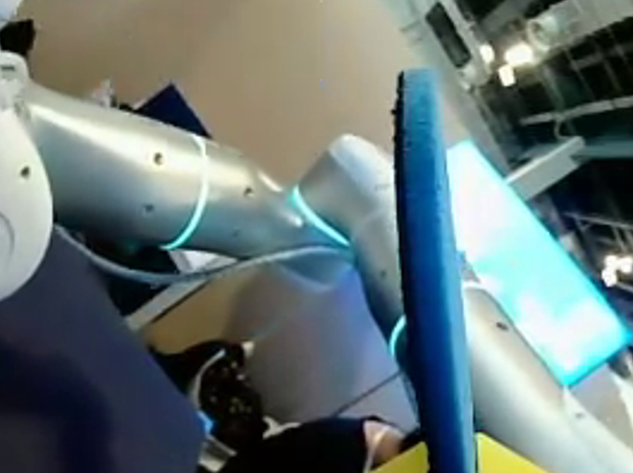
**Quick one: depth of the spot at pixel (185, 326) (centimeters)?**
216 cm

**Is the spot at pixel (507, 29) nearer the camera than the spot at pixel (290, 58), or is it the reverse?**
The spot at pixel (290, 58)

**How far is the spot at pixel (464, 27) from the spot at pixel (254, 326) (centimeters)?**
784 cm

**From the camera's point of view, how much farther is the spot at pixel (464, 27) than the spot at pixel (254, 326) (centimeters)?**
608 cm

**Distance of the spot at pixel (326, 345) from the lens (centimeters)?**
205 cm

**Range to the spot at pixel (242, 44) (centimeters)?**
227 cm

